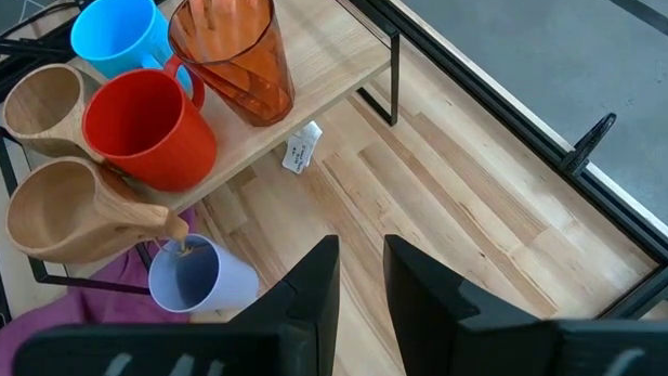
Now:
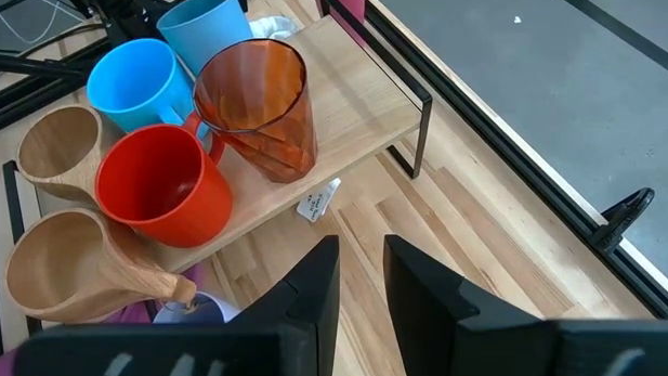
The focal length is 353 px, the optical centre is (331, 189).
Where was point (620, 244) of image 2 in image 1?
[587, 167]
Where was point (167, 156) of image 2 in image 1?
[149, 103]
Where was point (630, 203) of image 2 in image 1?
[595, 129]
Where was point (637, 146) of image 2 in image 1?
[616, 99]
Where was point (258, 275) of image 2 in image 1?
[250, 227]
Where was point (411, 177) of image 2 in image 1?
[390, 124]
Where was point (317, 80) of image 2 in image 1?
[291, 29]
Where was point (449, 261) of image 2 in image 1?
[430, 198]
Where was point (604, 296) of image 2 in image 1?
[574, 217]
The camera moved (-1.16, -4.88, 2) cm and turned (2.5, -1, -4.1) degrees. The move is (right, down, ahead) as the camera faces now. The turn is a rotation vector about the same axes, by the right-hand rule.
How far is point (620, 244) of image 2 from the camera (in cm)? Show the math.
Match in image 1: (587, 167)
Lens distortion: small
Corrected for the turn = (587, 167) rotated by (-2.5, 1, 4.1) degrees = (597, 201)
Shift in y = 201 - 244 = -43 px
Pixels from centre = 201 - 189 = 12 px
Depth = (focal length * move down - pixels from centre * move ahead) / shift = (353 * (-4.88) - 12 * 2) / (-43) = (-1722.64 - 24) / (-43) = -1746.64 / (-43) = 40.6 cm
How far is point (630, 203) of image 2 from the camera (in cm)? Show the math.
Match in image 1: (595, 129)
Lens distortion: small
Corrected for the turn = (595, 129) rotated by (-2.5, 1, 4.1) degrees = (606, 163)
Shift in y = 163 - 203 = -40 px
Pixels from centre = 163 - 189 = -26 px
Depth = (focal length * move down - pixels from centre * move ahead) / shift = (353 * (-4.88) - (-26) * 2) / (-40) = (-1722.64 - (-52)) / (-40) = -1670.64 / (-40) = 41.8 cm
